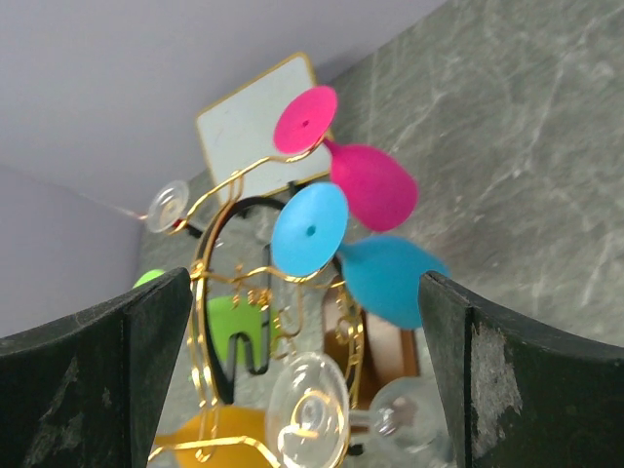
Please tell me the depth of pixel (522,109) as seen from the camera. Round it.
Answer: 51 centimetres.
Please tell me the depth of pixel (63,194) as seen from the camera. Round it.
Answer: 97 centimetres.
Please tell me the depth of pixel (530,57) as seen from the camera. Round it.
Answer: 53 centimetres.
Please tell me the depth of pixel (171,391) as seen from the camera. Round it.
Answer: 74 centimetres.
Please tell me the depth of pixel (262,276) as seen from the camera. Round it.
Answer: 40 centimetres.
